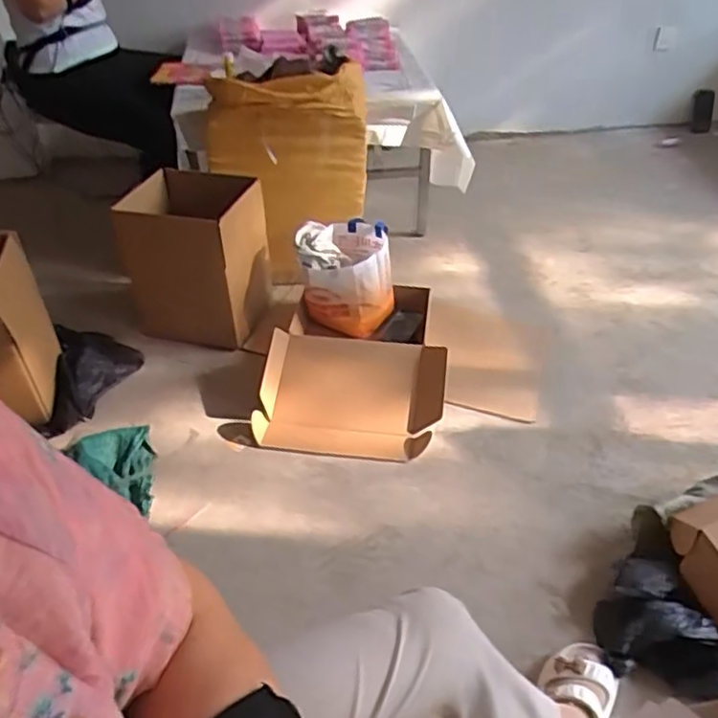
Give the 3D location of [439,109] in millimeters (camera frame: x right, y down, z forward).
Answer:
(241, -743, 1972)

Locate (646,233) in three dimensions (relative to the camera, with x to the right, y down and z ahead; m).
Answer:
(0.992, -0.434, 2.284)

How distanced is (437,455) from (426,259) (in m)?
0.91

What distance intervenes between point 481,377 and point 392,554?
574mm

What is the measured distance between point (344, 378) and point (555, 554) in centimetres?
67.5

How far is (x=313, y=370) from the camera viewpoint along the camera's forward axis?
5.789ft

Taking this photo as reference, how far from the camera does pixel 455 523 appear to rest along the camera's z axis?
1.47m

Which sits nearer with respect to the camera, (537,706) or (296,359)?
(537,706)

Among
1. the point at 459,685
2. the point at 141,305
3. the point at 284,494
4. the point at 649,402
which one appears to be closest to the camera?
the point at 459,685

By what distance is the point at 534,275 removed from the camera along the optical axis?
2.15 m

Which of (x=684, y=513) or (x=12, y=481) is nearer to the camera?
(x=12, y=481)

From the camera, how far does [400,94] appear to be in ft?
6.65

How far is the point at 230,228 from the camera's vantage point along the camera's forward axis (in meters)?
1.78

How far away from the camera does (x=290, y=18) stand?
2428 mm

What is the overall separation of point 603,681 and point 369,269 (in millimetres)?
1075

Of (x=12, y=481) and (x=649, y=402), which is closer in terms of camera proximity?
(x=12, y=481)

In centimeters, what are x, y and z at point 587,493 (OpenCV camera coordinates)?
(52.0, 30.6, 150.8)

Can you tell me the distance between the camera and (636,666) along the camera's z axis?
44.25 inches

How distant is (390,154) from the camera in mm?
2173

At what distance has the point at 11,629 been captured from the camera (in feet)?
0.81

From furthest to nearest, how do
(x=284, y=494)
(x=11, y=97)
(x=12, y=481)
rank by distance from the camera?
(x=11, y=97)
(x=284, y=494)
(x=12, y=481)

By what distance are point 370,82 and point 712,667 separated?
5.787ft
